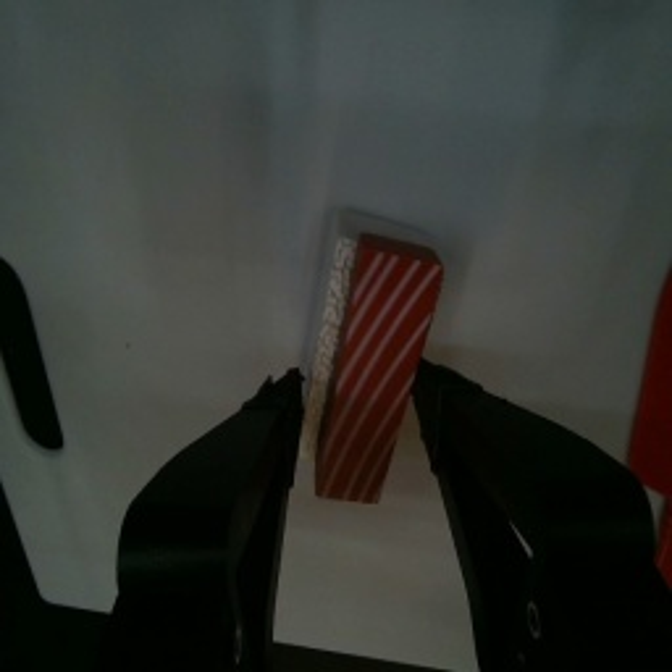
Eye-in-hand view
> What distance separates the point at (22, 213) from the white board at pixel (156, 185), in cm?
6.4 centimetres
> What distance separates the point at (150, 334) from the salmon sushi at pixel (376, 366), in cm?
10.8 centimetres
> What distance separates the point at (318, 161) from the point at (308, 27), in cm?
3.1 centimetres
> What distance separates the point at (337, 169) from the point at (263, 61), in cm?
3.5 centimetres
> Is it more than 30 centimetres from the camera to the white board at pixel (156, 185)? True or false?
false
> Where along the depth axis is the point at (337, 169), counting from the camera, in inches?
5.6 inches
